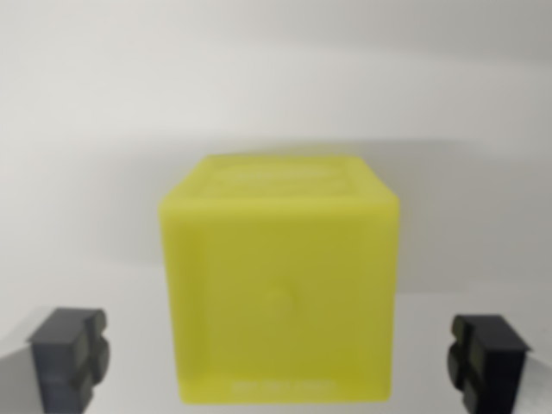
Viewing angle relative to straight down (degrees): 17 deg
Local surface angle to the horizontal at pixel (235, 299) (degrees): 4 deg
